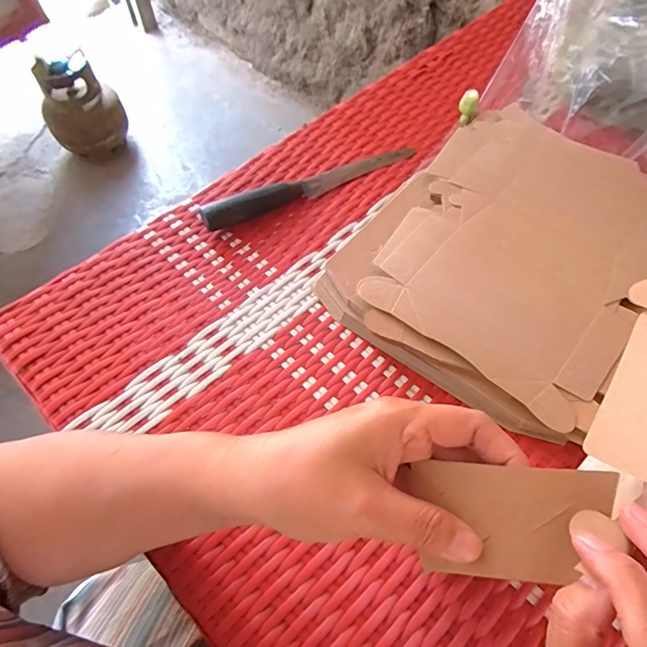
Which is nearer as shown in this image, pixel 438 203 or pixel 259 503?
pixel 259 503

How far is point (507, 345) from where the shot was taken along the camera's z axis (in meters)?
0.36

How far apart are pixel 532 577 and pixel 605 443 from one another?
70 millimetres

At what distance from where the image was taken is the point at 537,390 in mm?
341

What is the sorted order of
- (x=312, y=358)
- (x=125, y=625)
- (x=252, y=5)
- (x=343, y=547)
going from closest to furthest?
(x=343, y=547) → (x=312, y=358) → (x=125, y=625) → (x=252, y=5)

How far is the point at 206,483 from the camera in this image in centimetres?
21.3

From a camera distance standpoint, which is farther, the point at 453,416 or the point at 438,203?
the point at 438,203

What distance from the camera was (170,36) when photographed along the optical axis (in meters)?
2.18

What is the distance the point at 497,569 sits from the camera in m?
0.19

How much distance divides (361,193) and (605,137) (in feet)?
0.97

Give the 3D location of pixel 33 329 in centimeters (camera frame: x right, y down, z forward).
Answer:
(-25.4, 0.6, 39.3)

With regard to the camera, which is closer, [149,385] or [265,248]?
[149,385]

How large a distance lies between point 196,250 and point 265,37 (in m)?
1.69

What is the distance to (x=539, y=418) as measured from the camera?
331 millimetres

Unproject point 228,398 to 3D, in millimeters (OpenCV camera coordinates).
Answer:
(-78, 63, 364)

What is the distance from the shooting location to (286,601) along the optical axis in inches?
11.36

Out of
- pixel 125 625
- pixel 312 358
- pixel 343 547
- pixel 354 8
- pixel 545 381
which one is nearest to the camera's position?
pixel 343 547

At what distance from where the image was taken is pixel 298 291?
42.4 centimetres

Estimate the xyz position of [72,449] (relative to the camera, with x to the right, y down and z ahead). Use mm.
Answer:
(-149, 76, 263)

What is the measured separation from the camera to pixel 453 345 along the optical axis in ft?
1.18

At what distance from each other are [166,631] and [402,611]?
27.1cm

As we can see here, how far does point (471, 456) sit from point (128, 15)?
2668mm

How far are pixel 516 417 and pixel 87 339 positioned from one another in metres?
0.36
